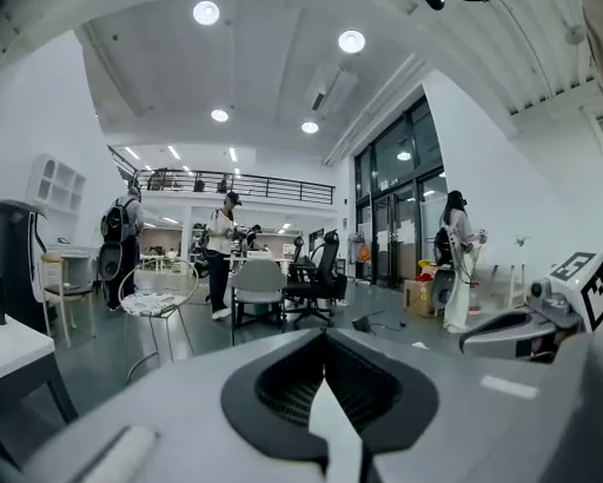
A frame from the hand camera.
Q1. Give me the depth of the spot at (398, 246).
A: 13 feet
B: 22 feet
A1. A

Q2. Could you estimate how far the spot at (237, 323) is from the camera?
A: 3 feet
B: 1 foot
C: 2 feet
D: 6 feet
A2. D

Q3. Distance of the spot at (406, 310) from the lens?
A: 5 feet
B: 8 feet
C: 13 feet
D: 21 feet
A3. B

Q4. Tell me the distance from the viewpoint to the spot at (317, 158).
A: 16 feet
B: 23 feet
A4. B

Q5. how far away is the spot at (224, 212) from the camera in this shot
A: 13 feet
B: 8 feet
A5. B

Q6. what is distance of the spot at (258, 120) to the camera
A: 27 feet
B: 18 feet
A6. B

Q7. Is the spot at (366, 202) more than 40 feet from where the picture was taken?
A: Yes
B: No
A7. B

